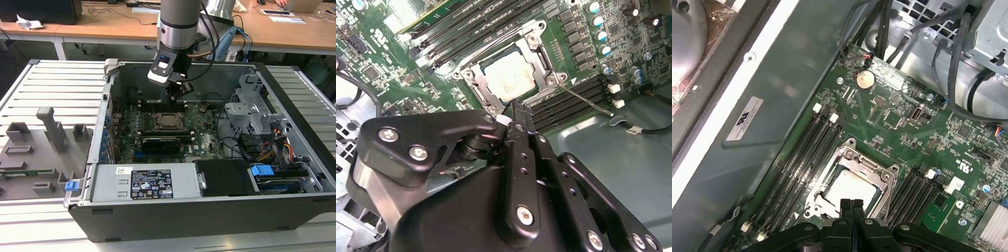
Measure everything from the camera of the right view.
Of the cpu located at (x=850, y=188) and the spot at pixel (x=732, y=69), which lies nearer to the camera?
That would be the spot at pixel (x=732, y=69).
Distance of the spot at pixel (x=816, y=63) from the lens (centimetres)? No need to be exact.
Approximately 19 cm.
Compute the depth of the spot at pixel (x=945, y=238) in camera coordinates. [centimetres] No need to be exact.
The spot at pixel (x=945, y=238) sits about 10 cm away.
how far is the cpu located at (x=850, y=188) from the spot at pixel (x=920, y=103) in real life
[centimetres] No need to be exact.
About 12 cm apart.
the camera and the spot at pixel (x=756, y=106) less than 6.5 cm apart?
No.
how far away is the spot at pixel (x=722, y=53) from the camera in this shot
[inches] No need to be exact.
The depth is 3 in.
